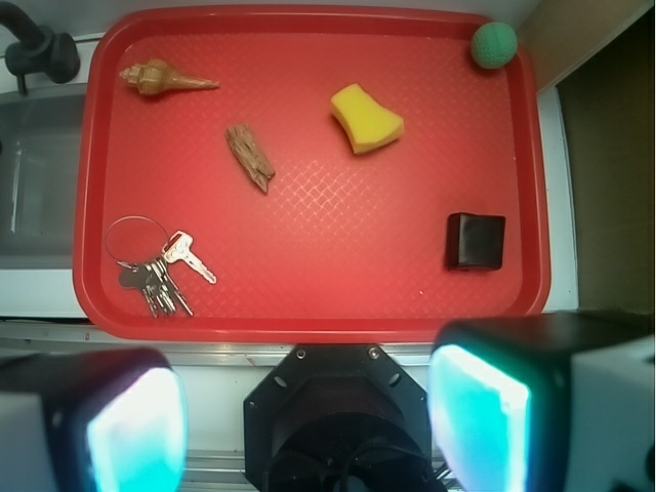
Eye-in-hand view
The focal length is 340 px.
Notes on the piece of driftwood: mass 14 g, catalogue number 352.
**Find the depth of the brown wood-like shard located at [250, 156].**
28.5 centimeters.

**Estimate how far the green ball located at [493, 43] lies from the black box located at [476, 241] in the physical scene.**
18.2 centimeters.

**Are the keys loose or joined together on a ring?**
Joined on a ring

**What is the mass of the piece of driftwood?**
The piece of driftwood has a mass of 14 g.

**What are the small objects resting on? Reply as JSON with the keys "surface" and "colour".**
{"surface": "tray", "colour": "red"}

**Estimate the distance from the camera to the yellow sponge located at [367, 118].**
27.5 centimeters.

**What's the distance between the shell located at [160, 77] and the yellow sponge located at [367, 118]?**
18.1 centimeters.

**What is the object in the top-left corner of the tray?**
A spiral seashell

